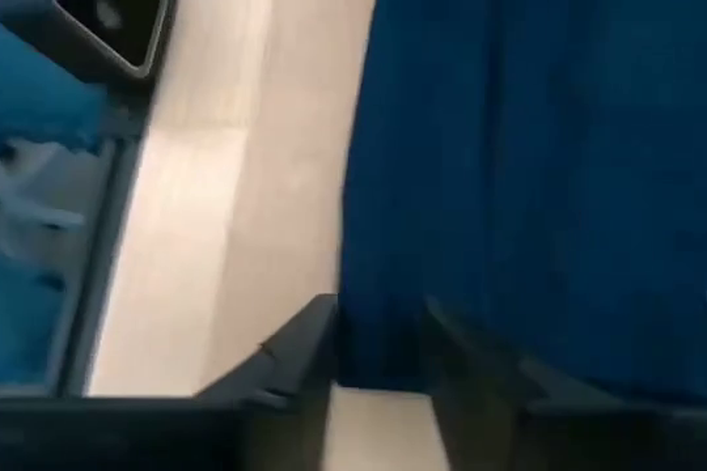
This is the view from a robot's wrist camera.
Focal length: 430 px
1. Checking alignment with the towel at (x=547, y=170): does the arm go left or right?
right
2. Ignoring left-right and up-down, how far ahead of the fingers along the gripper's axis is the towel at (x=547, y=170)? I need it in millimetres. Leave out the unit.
23
